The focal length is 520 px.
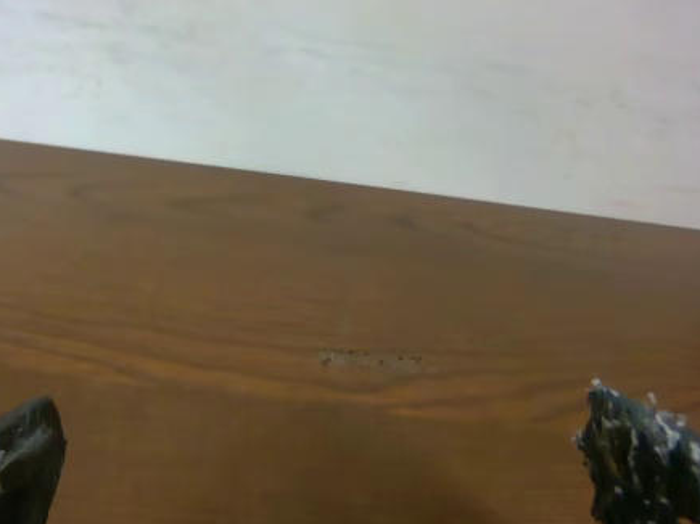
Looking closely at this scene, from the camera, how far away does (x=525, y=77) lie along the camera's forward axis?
1.755ft

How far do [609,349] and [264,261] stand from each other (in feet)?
0.91

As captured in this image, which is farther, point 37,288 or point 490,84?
point 490,84

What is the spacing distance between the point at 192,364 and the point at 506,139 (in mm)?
409

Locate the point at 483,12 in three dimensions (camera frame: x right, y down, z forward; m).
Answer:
(0.126, -0.238, 0.504)

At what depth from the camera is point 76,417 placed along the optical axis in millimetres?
277

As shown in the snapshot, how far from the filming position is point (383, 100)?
544 mm

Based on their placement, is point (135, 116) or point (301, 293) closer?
point (301, 293)

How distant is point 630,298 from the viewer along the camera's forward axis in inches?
18.71

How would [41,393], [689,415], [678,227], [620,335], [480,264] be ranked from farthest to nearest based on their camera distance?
[678,227], [480,264], [620,335], [689,415], [41,393]

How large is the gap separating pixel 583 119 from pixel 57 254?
1.705ft

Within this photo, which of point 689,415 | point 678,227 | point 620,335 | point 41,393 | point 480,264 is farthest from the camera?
point 678,227

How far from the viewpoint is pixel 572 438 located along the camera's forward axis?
0.32 metres

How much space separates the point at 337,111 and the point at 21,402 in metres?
0.40

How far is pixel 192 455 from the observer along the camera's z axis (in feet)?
0.88

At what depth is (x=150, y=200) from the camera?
0.49 meters

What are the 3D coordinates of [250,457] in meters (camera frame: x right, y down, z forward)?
(-0.053, 0.104, 0.275)

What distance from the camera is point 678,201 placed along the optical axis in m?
0.61

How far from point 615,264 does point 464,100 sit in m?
0.22

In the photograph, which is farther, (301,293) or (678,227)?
(678,227)

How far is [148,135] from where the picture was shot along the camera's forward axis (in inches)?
21.91

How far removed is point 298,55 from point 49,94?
270 mm

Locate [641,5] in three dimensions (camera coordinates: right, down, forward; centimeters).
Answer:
(27.2, -24.1, 50.5)
